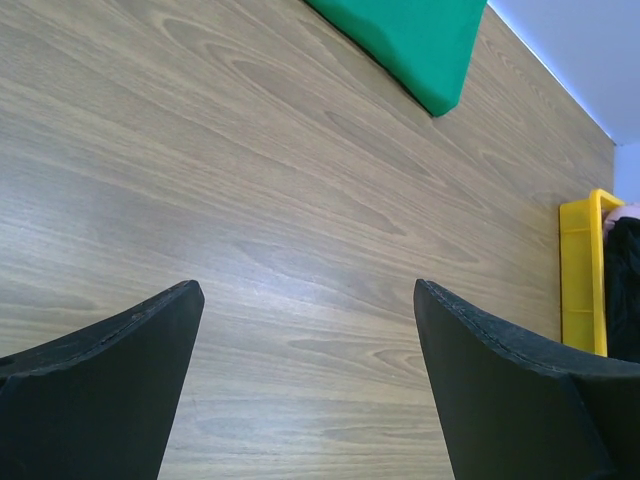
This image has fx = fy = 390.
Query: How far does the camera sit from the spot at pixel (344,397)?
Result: 0.356 m
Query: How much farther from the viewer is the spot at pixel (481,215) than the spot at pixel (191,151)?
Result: 0.211 m
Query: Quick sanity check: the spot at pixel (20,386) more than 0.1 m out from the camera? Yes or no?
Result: no
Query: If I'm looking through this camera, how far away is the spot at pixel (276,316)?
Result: 0.324 m
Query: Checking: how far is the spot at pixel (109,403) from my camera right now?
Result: 0.087 m
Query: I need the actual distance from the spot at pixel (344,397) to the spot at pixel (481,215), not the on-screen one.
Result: 0.297 m
